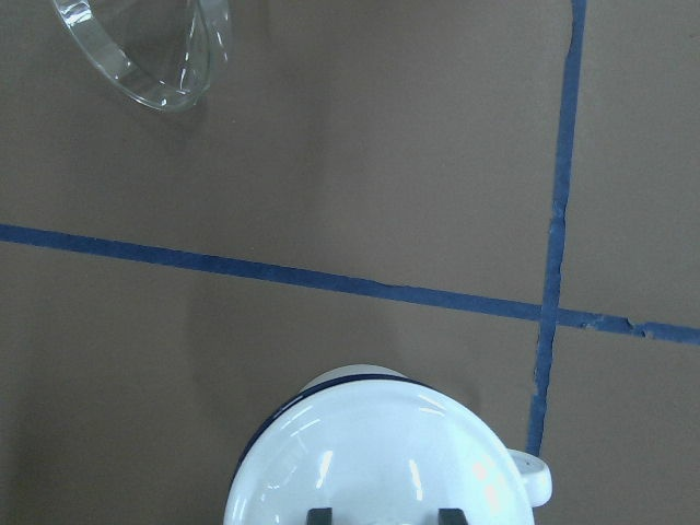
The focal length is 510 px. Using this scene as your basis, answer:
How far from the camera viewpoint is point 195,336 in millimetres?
293

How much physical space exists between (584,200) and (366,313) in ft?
0.477

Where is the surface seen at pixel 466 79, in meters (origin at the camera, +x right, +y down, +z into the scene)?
(0.070, -0.112, 0.307)

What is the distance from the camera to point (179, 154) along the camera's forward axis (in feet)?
0.990

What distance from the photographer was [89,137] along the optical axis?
0.992 feet

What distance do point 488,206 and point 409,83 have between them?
88mm

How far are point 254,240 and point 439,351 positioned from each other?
12.6 cm

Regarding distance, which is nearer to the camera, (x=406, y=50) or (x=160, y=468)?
(x=160, y=468)

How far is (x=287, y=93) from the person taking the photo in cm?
30.5

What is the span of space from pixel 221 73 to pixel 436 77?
0.427ft

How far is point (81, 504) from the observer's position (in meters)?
0.285

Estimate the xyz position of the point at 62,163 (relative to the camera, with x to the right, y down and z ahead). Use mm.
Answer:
(-170, -60, 301)

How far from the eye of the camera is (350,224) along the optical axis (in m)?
0.299

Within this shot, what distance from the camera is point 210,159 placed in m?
0.302

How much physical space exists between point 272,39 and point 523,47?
0.152 metres

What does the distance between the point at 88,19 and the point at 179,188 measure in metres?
0.110

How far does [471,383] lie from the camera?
29.2 cm

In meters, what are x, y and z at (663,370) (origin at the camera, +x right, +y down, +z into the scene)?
(0.182, 0.061, 0.293)

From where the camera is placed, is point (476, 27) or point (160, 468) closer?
point (160, 468)

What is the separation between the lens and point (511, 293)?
0.296 m
